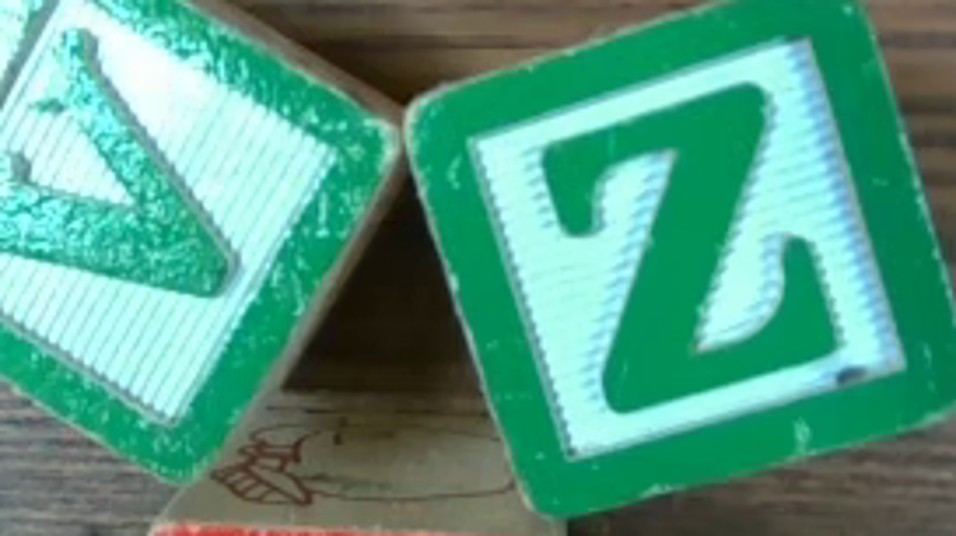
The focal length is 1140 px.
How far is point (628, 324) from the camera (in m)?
0.076
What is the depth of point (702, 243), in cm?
7.5
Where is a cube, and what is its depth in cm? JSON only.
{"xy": [667, 183], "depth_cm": 7.5}
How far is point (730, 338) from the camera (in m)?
0.075
